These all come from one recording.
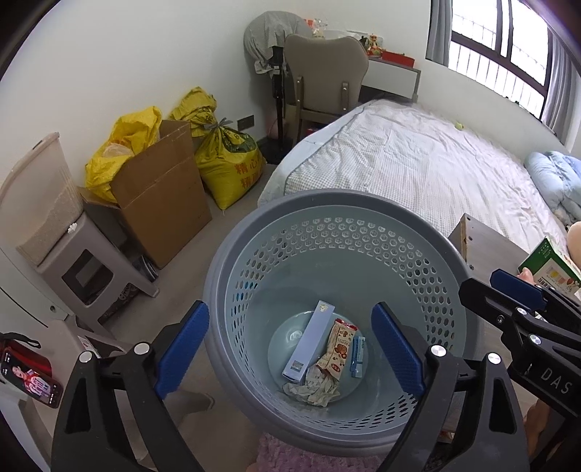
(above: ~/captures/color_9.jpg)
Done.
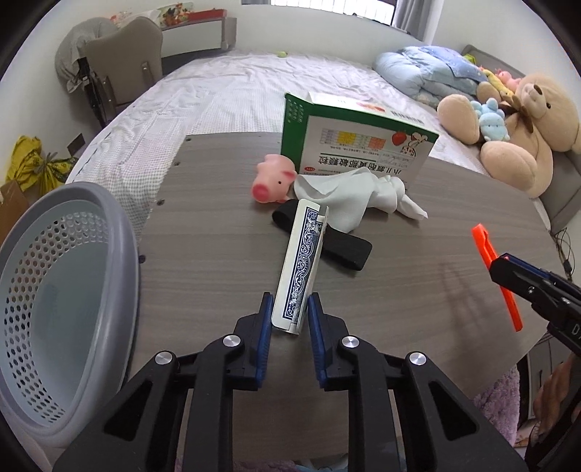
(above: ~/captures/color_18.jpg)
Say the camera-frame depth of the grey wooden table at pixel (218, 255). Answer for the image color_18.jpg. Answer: 0.155 meters
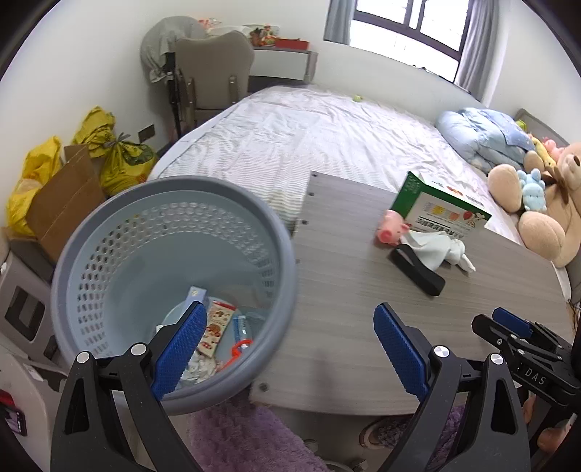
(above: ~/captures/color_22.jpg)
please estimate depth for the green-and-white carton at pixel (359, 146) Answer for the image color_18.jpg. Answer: 0.176 meters
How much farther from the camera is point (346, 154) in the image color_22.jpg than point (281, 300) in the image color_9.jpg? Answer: 0.245 meters
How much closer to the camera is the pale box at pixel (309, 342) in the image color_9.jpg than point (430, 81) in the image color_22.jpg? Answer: 0.764 meters
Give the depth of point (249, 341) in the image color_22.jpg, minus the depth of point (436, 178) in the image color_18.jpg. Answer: 0.127 meters
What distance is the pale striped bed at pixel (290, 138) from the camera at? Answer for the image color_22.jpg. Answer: 0.617 meters
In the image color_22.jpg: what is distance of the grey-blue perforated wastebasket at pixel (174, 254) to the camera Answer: 0.323 meters
